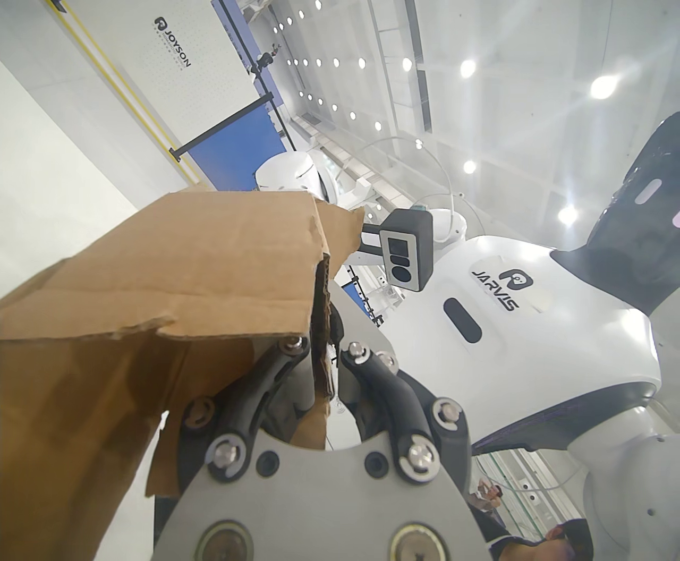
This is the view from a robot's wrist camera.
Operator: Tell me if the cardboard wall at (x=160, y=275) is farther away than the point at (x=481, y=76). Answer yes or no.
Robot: No.
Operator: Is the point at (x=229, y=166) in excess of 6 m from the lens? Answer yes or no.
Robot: No.
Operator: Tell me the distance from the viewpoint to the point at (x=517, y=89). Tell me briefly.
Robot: About 3.22 m from the camera.
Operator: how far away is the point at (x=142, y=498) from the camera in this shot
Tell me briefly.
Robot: It's roughly 0.28 m from the lens.
